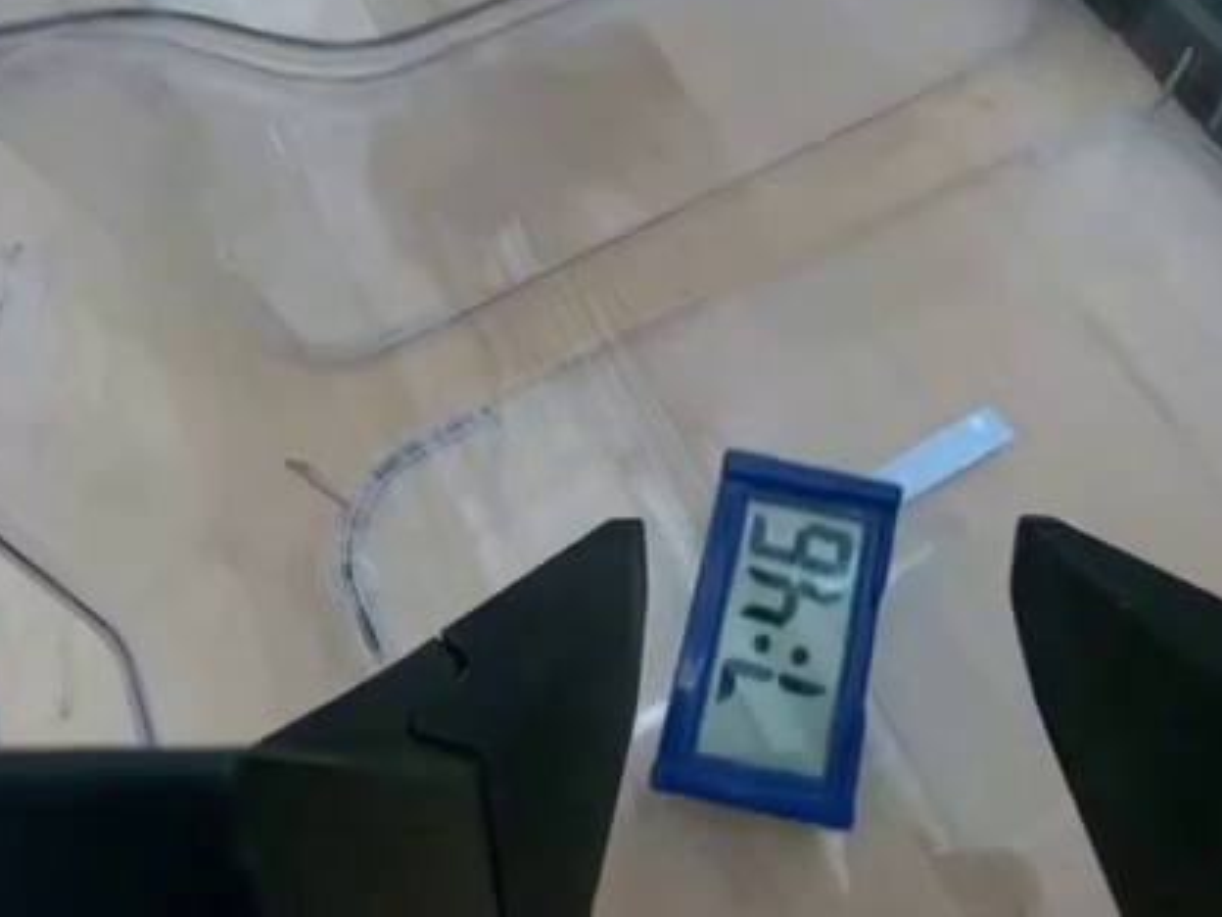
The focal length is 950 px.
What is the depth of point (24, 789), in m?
0.035
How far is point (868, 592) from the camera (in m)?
0.171
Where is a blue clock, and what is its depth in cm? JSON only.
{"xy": [785, 630], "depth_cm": 16.7}
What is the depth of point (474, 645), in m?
0.072
